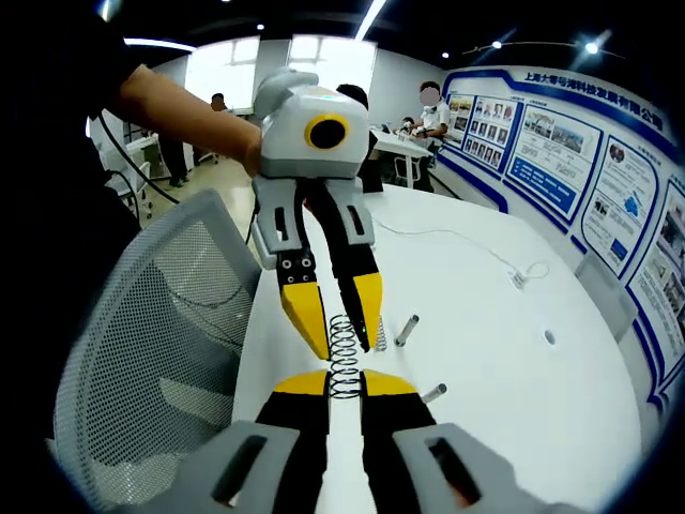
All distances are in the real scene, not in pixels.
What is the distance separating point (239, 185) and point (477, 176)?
334.3cm

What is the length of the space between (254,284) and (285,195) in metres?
0.26

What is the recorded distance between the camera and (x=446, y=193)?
3.52 m

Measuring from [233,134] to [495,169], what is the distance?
127.77 inches

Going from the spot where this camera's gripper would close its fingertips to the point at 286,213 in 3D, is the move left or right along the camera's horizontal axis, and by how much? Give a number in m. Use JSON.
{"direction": "left", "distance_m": 0.044}

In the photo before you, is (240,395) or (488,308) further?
(488,308)

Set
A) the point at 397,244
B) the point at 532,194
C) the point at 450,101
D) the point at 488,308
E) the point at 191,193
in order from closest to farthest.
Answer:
1. the point at 488,308
2. the point at 397,244
3. the point at 532,194
4. the point at 191,193
5. the point at 450,101

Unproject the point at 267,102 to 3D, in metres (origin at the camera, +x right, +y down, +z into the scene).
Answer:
(-0.053, -0.109, 0.115)

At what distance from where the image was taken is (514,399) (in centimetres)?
22.6

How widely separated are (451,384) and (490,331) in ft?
0.49

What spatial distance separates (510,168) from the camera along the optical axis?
2071 millimetres

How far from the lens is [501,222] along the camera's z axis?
2.605 feet

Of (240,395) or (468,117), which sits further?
(468,117)

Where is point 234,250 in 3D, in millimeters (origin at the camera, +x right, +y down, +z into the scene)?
(-175, -23, 322)

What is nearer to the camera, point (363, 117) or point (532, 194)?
point (363, 117)

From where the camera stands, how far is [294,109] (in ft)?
0.35

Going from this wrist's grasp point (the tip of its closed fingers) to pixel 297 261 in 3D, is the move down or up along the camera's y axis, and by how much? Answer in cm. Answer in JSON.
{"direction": "up", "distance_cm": 6.4}

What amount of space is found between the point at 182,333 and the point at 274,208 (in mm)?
209

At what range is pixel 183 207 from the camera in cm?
22.6

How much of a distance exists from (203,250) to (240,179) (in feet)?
9.62

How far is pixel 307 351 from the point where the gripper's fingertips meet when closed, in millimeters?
158

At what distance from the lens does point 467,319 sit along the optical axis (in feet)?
1.14

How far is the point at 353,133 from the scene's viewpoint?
5.07 inches

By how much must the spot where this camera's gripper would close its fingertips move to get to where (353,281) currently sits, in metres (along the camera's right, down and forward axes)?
(0.000, -0.052, 0.012)

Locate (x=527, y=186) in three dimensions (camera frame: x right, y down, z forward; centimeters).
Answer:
(205.7, -88.8, 183.5)

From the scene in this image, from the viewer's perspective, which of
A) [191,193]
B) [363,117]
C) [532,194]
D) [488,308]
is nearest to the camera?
[363,117]

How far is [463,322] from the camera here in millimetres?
342
